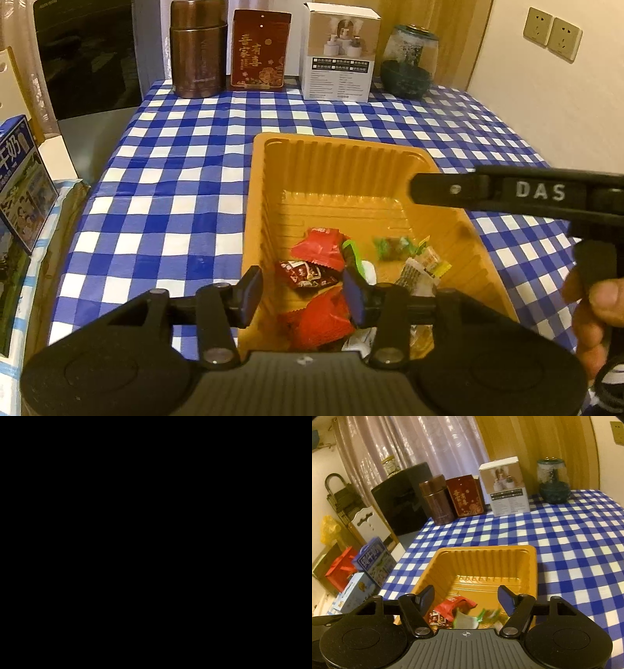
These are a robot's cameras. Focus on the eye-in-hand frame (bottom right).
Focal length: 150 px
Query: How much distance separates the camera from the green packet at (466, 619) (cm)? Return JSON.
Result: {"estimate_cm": 22.9}
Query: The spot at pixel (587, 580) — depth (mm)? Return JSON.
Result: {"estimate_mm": 215}
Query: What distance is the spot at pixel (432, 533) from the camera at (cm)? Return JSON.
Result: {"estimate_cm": 57.1}
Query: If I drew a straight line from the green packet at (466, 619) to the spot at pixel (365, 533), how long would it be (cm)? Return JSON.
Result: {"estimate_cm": 130.6}
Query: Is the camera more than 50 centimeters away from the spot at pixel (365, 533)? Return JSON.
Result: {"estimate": true}
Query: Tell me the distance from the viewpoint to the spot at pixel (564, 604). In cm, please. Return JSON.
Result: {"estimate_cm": 6.9}
